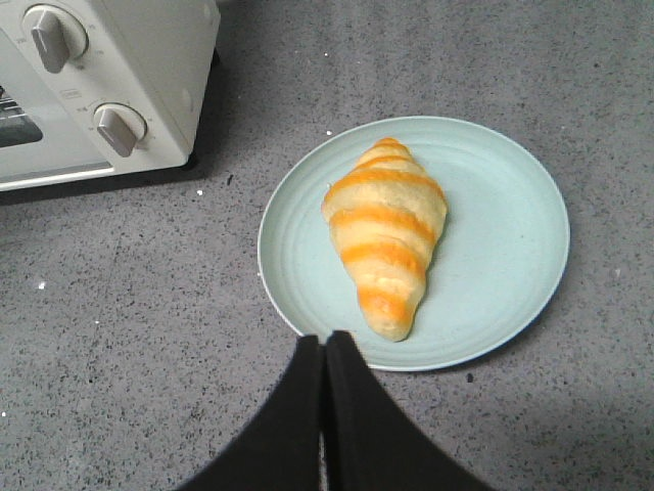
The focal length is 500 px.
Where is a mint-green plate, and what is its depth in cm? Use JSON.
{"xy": [501, 258], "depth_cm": 32.8}
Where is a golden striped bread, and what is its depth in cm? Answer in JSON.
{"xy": [384, 212], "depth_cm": 31.4}
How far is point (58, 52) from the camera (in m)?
0.31
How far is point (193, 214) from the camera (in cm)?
41.3
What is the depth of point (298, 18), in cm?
55.3
